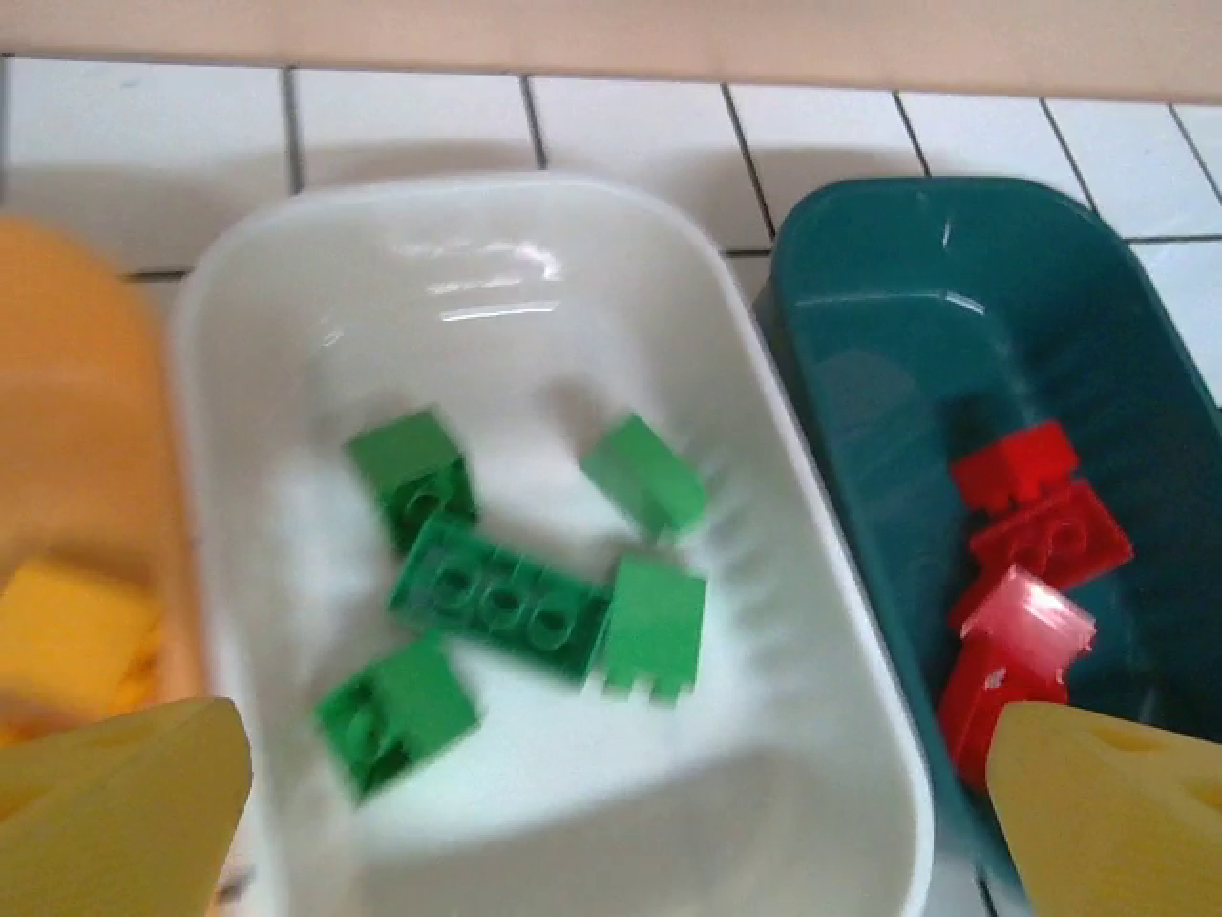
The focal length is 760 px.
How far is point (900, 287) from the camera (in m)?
0.331
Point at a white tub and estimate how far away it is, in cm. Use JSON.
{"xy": [497, 306], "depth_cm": 27.9}
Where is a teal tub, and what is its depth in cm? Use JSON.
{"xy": [898, 344], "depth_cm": 32.7}
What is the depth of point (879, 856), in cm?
19.8
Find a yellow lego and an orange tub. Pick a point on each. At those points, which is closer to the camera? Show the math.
Yellow lego: pixel (67, 631), depth ≈ 20.2 cm
Orange tub: pixel (77, 383), depth ≈ 23.4 cm
Comparison: 20.2 < 23.4
Closer to the camera: yellow lego
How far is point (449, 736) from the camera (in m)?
0.212
